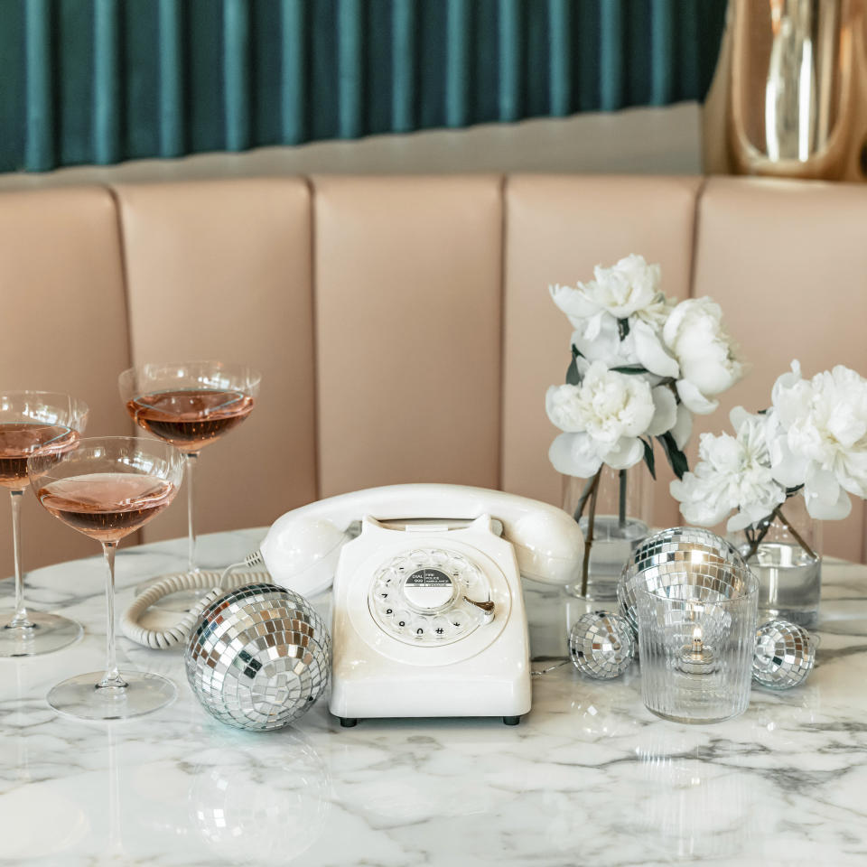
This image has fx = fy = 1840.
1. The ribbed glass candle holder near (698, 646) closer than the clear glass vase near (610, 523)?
Yes
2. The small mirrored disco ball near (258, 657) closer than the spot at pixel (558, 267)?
Yes
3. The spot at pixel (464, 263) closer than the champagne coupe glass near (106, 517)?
No
